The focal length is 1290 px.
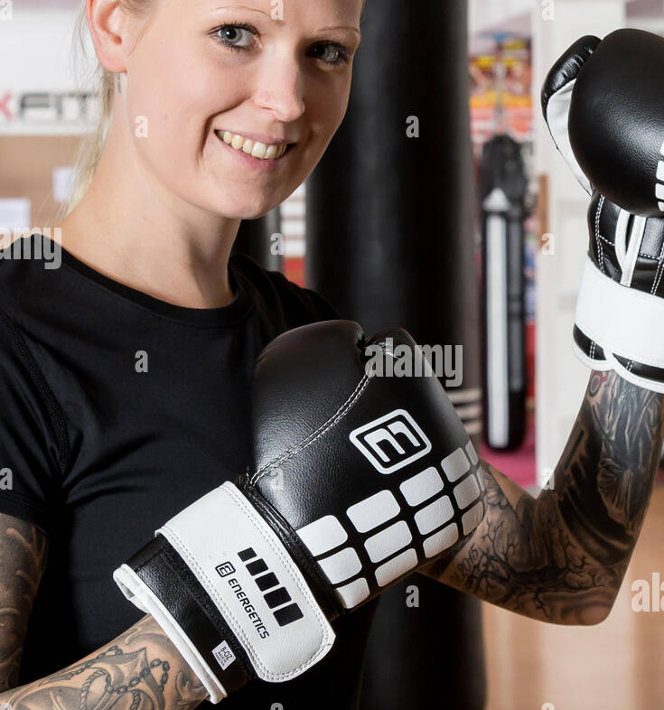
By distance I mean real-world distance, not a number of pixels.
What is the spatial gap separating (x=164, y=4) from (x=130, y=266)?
20 centimetres

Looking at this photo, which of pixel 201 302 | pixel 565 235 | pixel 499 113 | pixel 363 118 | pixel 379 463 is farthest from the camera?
pixel 499 113

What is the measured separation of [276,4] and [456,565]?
21.6 inches

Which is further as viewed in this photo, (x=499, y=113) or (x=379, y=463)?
(x=499, y=113)

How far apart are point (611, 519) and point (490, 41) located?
23.1 feet

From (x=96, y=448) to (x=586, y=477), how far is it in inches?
19.3

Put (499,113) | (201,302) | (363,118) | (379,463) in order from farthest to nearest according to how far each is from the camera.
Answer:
(499,113)
(363,118)
(201,302)
(379,463)

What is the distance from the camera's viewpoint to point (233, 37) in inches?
38.0

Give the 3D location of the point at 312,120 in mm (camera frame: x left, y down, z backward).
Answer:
(15, -181, -1006)

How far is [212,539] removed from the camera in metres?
0.86

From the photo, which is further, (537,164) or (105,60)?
(537,164)

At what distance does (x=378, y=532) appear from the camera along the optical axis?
887mm

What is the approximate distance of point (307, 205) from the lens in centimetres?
211

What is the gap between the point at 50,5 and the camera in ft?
27.1

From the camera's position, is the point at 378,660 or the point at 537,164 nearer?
the point at 378,660

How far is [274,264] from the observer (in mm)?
2458

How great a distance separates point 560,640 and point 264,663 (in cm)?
369

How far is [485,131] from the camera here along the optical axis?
8.36m

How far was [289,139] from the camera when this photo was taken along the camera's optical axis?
0.98 meters

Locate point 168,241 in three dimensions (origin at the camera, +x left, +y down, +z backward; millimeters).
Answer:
(130, -90, -1040)

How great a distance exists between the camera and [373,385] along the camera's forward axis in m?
0.95

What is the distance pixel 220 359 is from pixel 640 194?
1.31ft

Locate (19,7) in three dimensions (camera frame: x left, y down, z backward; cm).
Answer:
(194, -217, -827)
